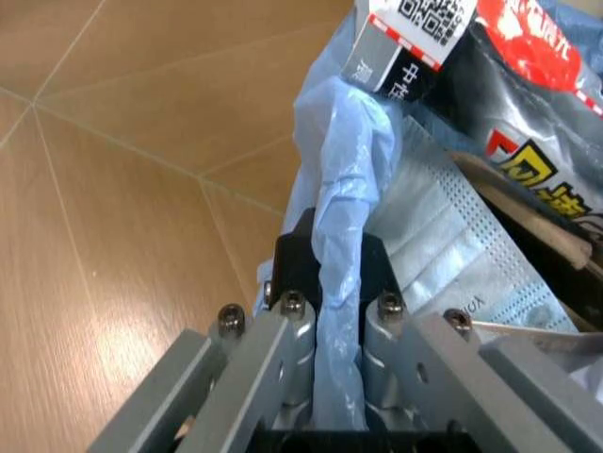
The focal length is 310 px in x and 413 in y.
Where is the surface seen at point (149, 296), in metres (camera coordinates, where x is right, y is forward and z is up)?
(-0.152, 0.309, -0.052)

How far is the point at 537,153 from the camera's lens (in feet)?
0.297

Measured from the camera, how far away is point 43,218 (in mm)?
306

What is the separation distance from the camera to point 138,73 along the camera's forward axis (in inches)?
15.42

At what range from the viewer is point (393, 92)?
90 mm

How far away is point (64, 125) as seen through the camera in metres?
0.343

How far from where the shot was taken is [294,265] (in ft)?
0.366

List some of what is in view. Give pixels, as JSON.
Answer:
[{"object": "wrapper", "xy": [414, 39]}]

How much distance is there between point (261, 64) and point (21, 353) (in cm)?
37.5

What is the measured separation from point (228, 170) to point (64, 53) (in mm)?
227

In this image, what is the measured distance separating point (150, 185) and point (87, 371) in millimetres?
154

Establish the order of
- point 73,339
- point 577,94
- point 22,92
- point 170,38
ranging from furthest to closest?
point 170,38
point 22,92
point 73,339
point 577,94

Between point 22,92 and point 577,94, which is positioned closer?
point 577,94

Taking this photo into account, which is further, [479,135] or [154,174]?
[154,174]

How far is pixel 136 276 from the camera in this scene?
0.312 m

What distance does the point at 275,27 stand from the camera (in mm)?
489

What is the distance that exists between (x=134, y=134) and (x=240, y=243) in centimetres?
16.2

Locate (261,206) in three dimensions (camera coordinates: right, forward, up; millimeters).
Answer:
(-46, 377, 20)
